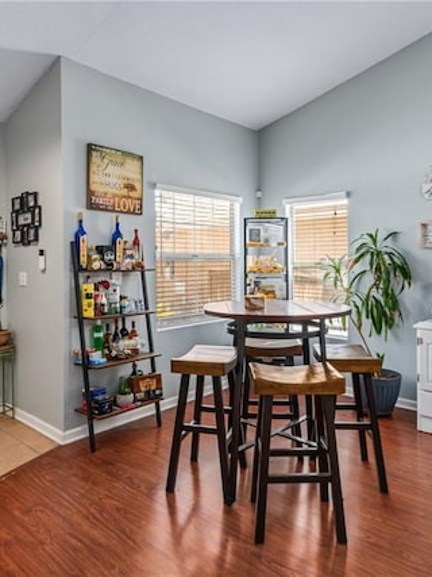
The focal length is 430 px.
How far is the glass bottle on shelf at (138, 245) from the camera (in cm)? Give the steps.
Endpoints: (134, 228), (140, 266)
True size ≈ 31.2 cm
Size in the image = √((140 - 134)² + (266 - 228)²) = 38 px
Distance from the camera = focal length × true size / size in the image = 430 × 31.2 / 38 = 353.1 cm
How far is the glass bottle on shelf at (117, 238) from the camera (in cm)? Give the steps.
Endpoints: (117, 215), (116, 266)
True size ≈ 39.9 cm
Size in the image = √((117 - 116)² + (266 - 215)²) = 51 px
Distance from the camera = focal length × true size / size in the image = 430 × 39.9 / 51 = 336.4 cm
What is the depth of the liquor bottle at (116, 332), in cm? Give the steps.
Endpoints: (116, 318), (116, 343)
True size ≈ 20.2 cm
Size in the image = 343 - 318 = 25 px
Distance from the camera = focal length × true size / size in the image = 430 × 20.2 / 25 = 347.4 cm
